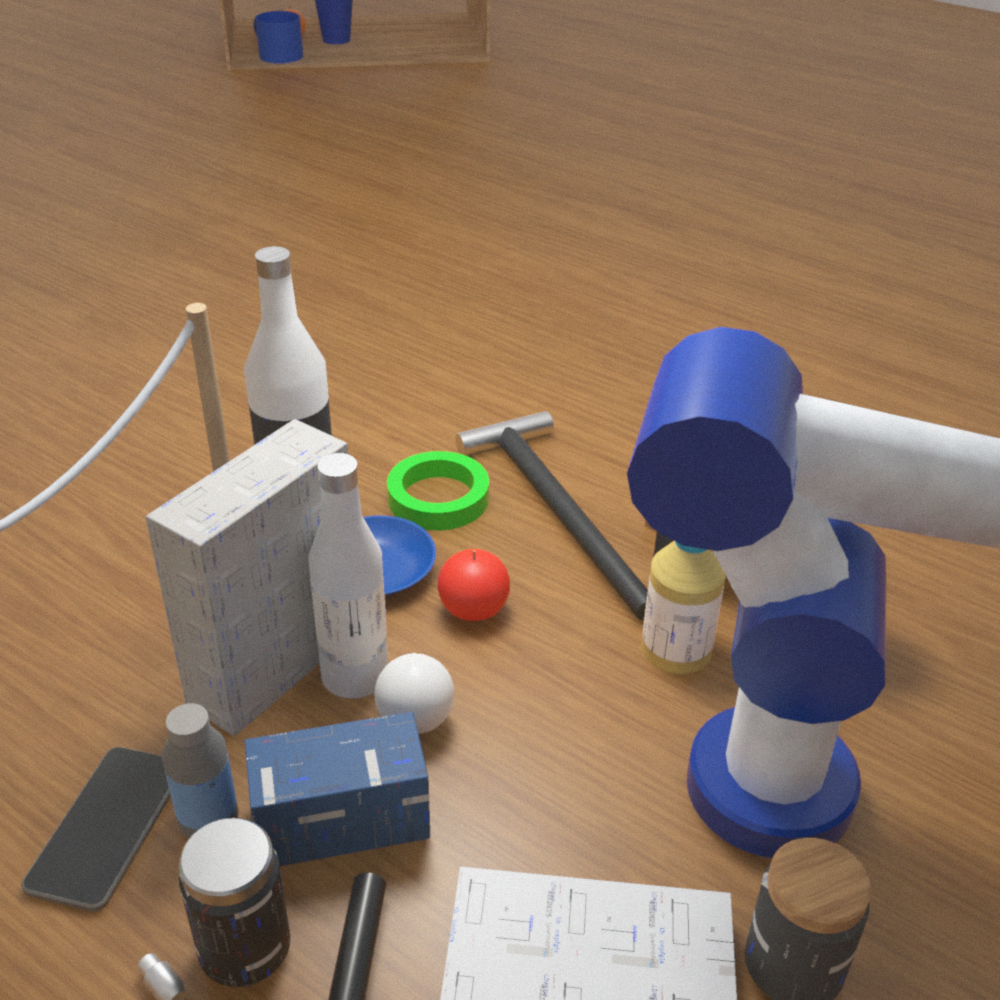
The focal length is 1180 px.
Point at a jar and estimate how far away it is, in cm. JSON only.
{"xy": [234, 902], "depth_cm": 76.1}
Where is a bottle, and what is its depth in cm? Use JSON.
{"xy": [347, 586], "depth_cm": 95.4}
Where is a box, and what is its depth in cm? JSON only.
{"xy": [244, 574], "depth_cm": 92.6}
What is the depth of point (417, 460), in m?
1.273
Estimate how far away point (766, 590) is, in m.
0.789
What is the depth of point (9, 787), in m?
0.953
